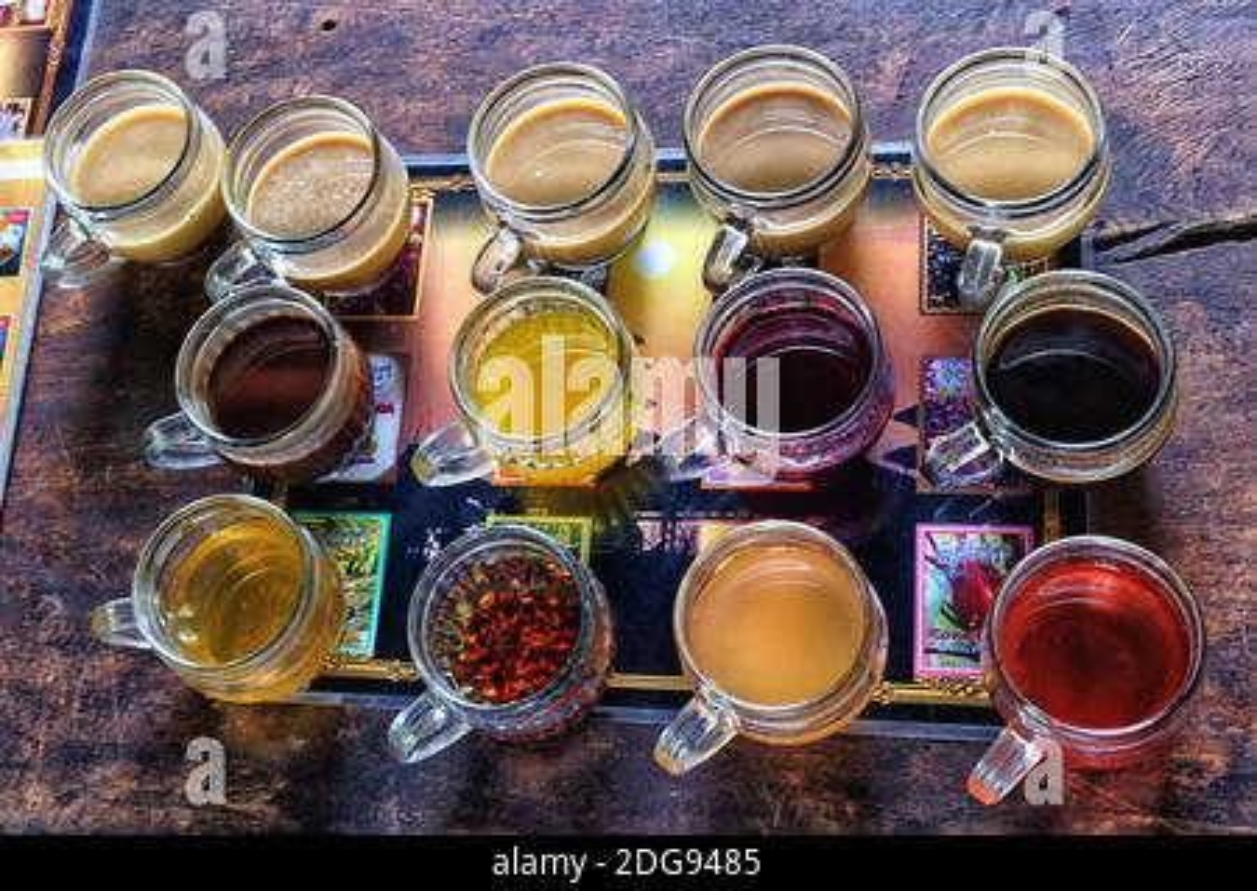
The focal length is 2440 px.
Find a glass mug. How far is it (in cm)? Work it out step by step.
Position in the image: (1088, 660)
Edges: (993, 803), (1155, 557)
Size in the image = √((1155 − 993)² + (803 − 557)²) = 295 px
Physical size ≈ 8.6 cm
Distance = focal length × physical size ÷ size in the image = 2440 × 8.6 ÷ 295 = 71.1 cm
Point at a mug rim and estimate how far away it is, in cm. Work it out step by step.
Position in the image: (1138, 565)
Edges: (984, 646), (1205, 629)
Size in the image = √((1205 − 984)² + (646 − 629)²) = 222 px
Physical size ≈ 6.5 cm
Distance = focal length × physical size ÷ size in the image = 2440 × 6.5 ÷ 222 = 71.4 cm
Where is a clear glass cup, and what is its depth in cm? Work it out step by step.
Position in the image: (1032, 713)
Edges: (993, 803), (1141, 548)
Size in the image = √((1141 − 993)² + (803 − 548)²) = 295 px
Physical size ≈ 8.5 cm
Distance = focal length × physical size ÷ size in the image = 2440 × 8.5 ÷ 295 = 70.3 cm
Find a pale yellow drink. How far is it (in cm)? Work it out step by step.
Position in the image: (777, 627)
Edges: (691, 654), (861, 596)
Size in the image = √((861 − 691)² + (654 − 596)²) = 180 px
Physical size ≈ 5.4 cm
Distance = focal length × physical size ÷ size in the image = 2440 × 5.4 ÷ 180 = 73.2 cm
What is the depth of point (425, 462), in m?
0.770
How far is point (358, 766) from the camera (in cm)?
76.3
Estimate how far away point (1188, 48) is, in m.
0.808
